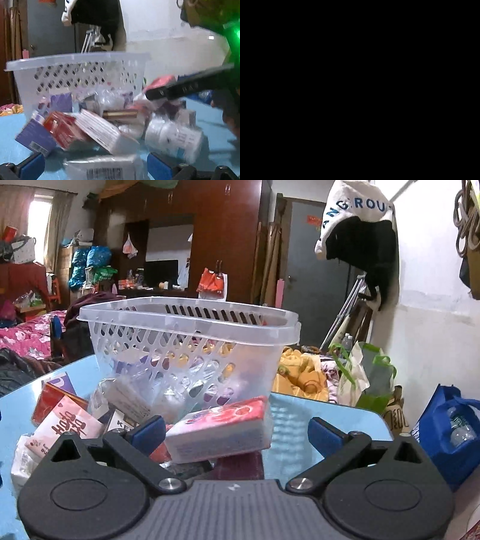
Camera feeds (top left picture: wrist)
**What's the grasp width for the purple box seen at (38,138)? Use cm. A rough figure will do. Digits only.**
5

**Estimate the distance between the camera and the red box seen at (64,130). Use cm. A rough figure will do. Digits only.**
20

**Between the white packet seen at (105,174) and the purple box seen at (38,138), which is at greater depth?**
purple box

